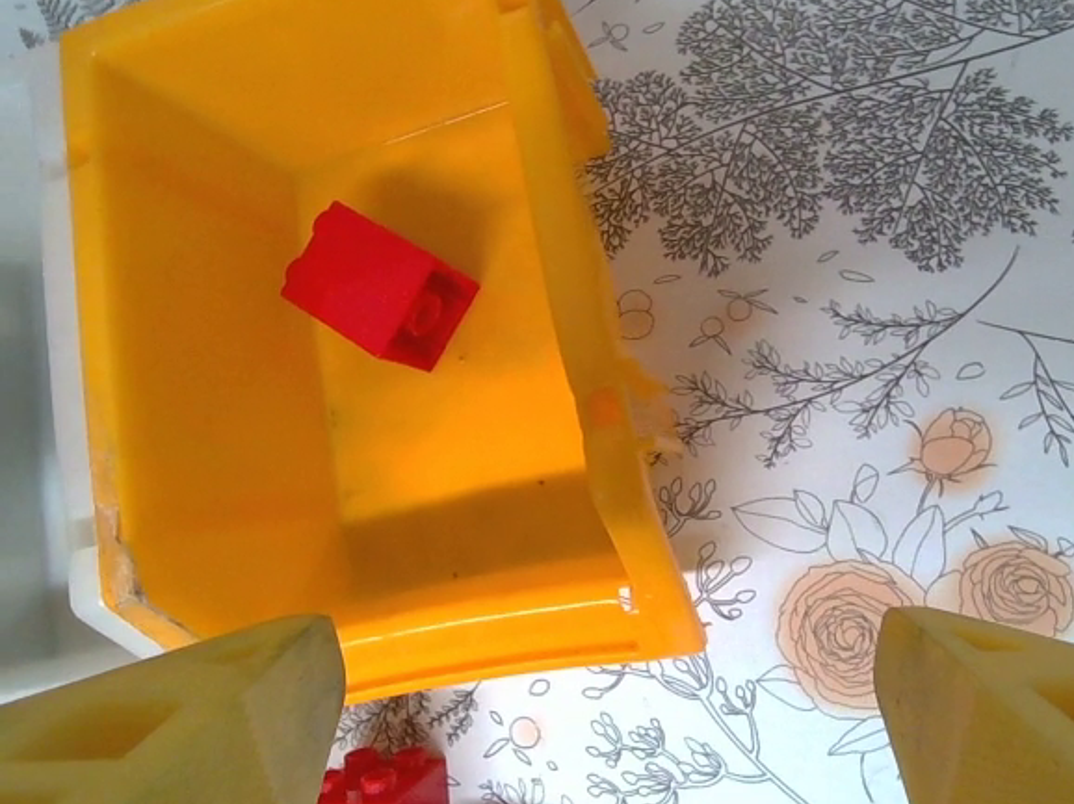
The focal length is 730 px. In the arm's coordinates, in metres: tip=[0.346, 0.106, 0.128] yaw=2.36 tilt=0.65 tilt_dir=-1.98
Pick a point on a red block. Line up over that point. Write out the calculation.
Red block: at (379, 790)
Going straight down, the gripper lands at: (684, 583)
Gap right in the image: about -0.087 m
Gap up in the image: about -0.058 m
Image right, in the arm's axes = (cos(yaw), sin(yaw)) = (cos(2.36), sin(2.36)) = (-0.710, 0.704)
Image up, in the arm's axes = (-sin(yaw), cos(yaw)) = (-0.704, -0.710)
Move = gap right * image right + gap up * image up = -0.087 * (-0.710, 0.704) + (-0.058) * (-0.704, -0.710) = (0.103, -0.020) m
Goal = tip + move = (0.346, 0.106) + (0.103, -0.020) = (0.449, 0.086) m
Distance to move = sqrt(0.103^2 + (-0.020)^2) = 0.105 m
Lined up before moving (within 0.02 m)? 0.105 >= 0.02, so no
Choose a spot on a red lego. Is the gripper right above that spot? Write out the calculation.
Red lego: at (379, 283)
Going straight down, the gripper lands at: (684, 583)
Gap right in the image: about -0.083 m
Gap up in the image: about 0.077 m
Image right, in the arm's axes = (cos(yaw), sin(yaw)) = (cos(2.36), sin(2.36)) = (-0.710, 0.704)
Image up, in the arm's axes = (-sin(yaw), cos(yaw)) = (-0.704, -0.710)
Move = gap right * image right + gap up * image up = -0.083 * (-0.710, 0.704) + 0.077 * (-0.704, -0.710) = (0.005, -0.113) m
Goal = tip + move = (0.346, 0.106) + (0.005, -0.113) = (0.351, -0.007) m
Distance to move = sqrt(0.005^2 + (-0.113)^2) = 0.113 m
Lined up (within 0.02 m)? 0.113 >= 0.02, so no
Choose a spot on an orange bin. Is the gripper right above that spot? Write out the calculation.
Orange bin: at (223, 426)
Going straight down, the gripper lands at: (684, 583)
Gap right in the image: about -0.119 m
Gap up in the image: about 0.038 m
Image right, in the arm's axes = (cos(yaw), sin(yaw)) = (cos(2.36), sin(2.36)) = (-0.710, 0.704)
Image up, in the arm's axes = (-sin(yaw), cos(yaw)) = (-0.704, -0.710)
Move = gap right * image right + gap up * image up = -0.119 * (-0.710, 0.704) + 0.038 * (-0.704, -0.710) = (0.058, -0.111) m
Goal = tip + move = (0.346, 0.106) + (0.058, -0.111) = (0.404, -0.005) m
Distance to move = sqrt(0.058^2 + (-0.111)^2) = 0.125 m
Lined up (within 0.02 m)? 0.125 >= 0.02, so no
